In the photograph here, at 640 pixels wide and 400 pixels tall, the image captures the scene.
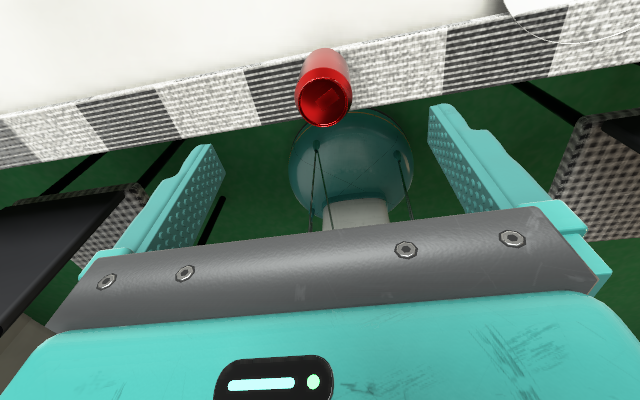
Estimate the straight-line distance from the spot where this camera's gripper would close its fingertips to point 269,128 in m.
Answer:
1.181

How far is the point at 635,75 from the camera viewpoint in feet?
3.545

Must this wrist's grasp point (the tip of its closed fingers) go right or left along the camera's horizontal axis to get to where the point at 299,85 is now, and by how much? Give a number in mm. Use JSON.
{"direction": "left", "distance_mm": 21}

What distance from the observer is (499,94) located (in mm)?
1143

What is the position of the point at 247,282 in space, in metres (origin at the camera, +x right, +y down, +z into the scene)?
(-0.016, 0.018, 0.061)

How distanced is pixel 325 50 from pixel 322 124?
0.348ft

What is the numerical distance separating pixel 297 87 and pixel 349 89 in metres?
0.057

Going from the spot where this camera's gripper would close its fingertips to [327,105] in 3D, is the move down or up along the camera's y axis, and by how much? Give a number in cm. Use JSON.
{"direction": "up", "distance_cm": 7.3}

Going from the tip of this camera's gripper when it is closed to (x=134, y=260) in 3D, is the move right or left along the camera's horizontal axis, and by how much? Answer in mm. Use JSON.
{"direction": "left", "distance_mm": 47}

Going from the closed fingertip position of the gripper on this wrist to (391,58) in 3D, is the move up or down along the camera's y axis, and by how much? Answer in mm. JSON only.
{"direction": "up", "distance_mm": 154}

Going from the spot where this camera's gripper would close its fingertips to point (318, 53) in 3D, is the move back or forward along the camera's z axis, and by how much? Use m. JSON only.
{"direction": "forward", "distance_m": 0.201}

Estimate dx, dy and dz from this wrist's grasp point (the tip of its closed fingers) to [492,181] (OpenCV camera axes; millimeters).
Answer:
(55, 24, -61)

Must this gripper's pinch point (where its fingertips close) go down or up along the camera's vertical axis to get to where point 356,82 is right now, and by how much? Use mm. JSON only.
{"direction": "up", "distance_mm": 131}

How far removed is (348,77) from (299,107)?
6.8 cm

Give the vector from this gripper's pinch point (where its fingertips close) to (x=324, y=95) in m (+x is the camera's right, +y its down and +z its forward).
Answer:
(0.006, -0.082, 0.155)

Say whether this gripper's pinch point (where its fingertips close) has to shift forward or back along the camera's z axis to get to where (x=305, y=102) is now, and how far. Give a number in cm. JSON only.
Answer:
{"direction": "forward", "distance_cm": 16.2}

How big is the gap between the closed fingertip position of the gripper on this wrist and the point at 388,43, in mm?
283

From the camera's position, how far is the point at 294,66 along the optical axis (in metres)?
0.381

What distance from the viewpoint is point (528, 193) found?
0.268 ft

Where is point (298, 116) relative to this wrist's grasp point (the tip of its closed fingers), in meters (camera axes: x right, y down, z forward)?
(-0.031, -0.095, 0.276)
